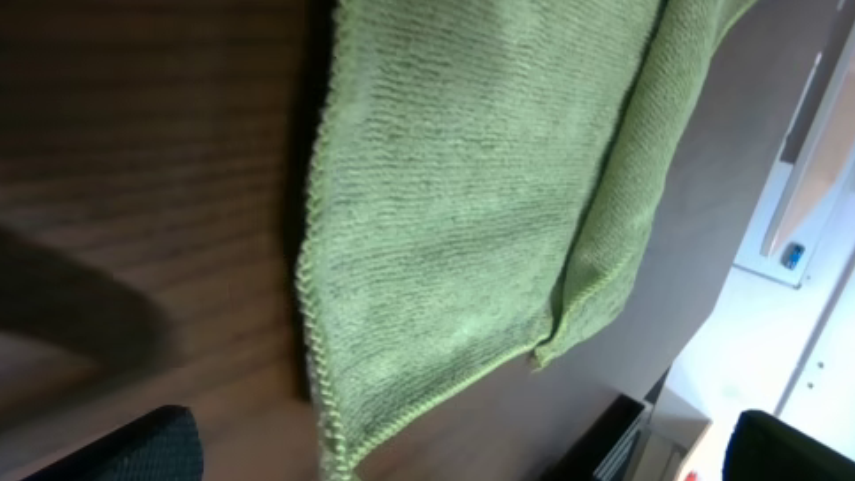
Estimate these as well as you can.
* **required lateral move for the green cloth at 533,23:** right
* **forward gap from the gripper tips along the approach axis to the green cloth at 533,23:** 9.3 cm
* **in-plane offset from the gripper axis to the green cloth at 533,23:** right by 2.1 cm; up by 5.5 cm
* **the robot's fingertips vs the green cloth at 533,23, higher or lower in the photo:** lower
